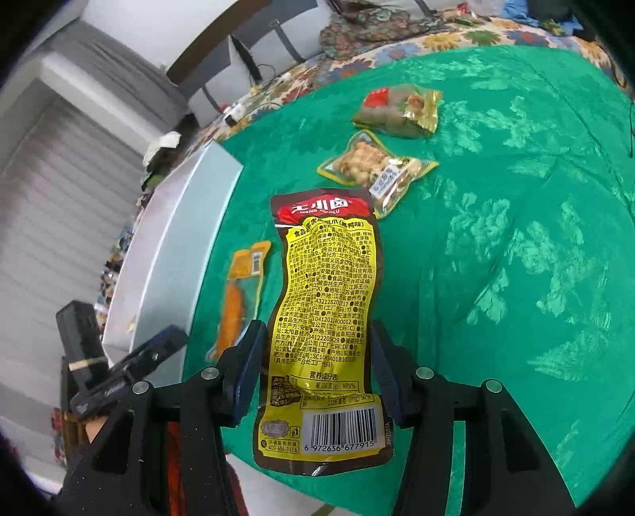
Question: Depth-wise, the yellow snack pouch at x=326, y=330 or the gold-and-red packet at x=401, y=109: which comes first?
Answer: the yellow snack pouch

Question: Compute the depth of the nut packet at x=377, y=171 in camera coordinates. Use mm. Roughly is fine. Write numbers in words.
Answer: two hundred forty-one millimetres

Question: I need to know which of point x=509, y=253 and point x=429, y=441 is farther from the camera.
Answer: point x=509, y=253

